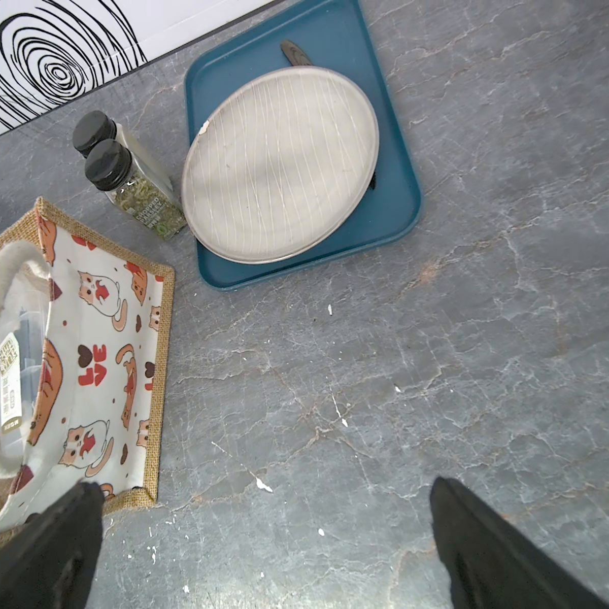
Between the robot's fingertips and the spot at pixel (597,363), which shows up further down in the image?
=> In the image, the robot's fingertips appear further down.
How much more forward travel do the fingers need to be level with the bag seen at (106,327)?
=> Close to 17.2 centimetres.
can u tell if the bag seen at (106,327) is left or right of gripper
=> Hmm, left.
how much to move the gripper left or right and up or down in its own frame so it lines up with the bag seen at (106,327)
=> Go 13.0 centimetres left and 5.0 centimetres down.
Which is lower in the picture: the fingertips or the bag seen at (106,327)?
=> The fingertips are lower in the picture.
